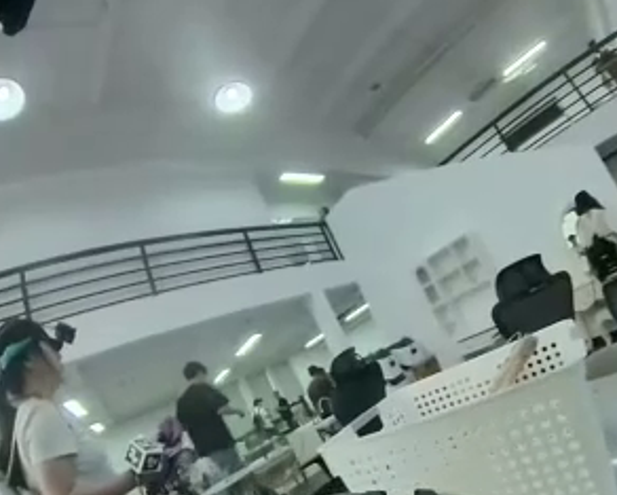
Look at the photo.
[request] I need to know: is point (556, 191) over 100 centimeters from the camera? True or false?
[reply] true
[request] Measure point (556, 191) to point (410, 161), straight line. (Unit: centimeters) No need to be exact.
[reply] ~588 centimeters
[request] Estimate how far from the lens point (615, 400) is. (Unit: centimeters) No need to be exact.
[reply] ~38 centimeters
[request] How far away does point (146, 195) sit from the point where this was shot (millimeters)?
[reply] ~5037 millimeters
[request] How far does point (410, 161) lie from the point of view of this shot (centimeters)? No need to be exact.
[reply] ~856 centimeters
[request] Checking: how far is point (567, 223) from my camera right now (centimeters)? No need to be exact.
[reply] ~276 centimeters
